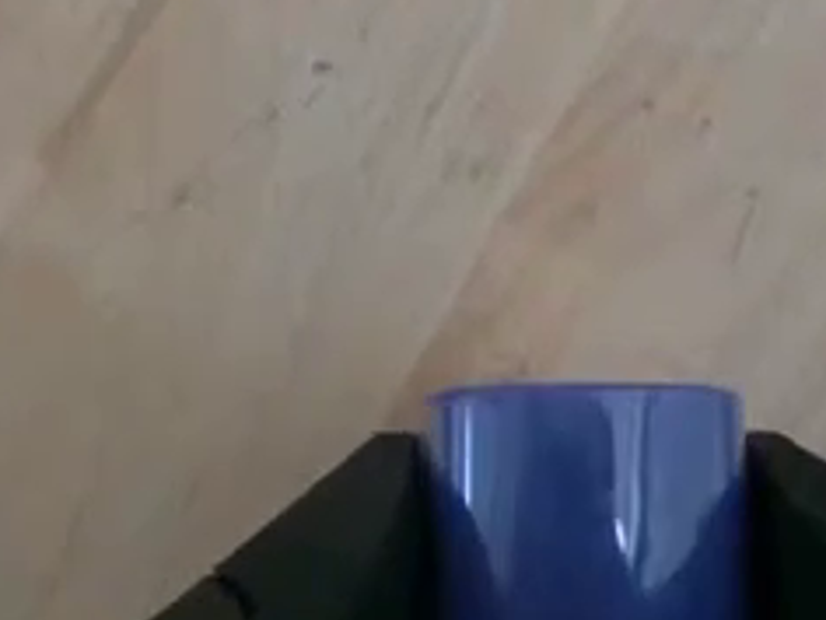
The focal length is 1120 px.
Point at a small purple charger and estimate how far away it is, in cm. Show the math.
Location: (589, 576)
Edge pixels: (435, 605), (750, 605)
Size in pixels = 750 - 435 = 315 px
Physical size ≈ 2.5 cm
Depth = focal length * physical size / size in pixels = 1120 * 2.5 / 315 = 8.9 cm
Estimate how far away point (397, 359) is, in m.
0.12
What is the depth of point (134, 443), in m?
0.12
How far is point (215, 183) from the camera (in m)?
0.13
